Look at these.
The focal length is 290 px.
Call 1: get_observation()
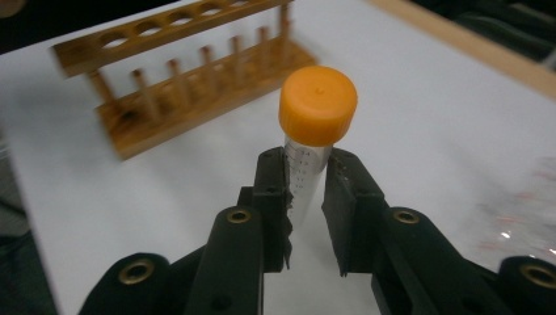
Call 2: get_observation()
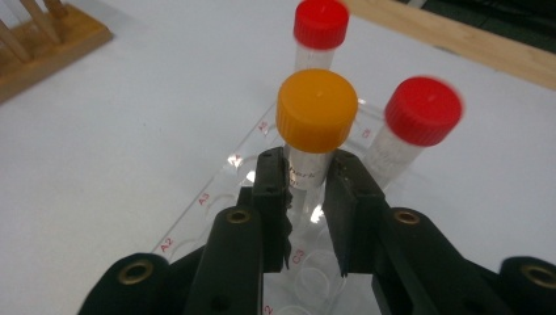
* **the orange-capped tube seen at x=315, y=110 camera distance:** 6cm
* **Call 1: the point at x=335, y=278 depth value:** 21cm
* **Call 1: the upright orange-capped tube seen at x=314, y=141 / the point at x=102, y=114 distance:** 28cm
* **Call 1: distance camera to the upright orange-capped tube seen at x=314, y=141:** 6cm
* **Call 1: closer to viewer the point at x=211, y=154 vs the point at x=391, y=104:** the point at x=211, y=154
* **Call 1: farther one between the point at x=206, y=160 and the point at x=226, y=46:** the point at x=226, y=46
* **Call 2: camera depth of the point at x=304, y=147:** 6cm
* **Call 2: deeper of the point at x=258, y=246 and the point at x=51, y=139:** the point at x=51, y=139
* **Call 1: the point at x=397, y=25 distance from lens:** 42cm
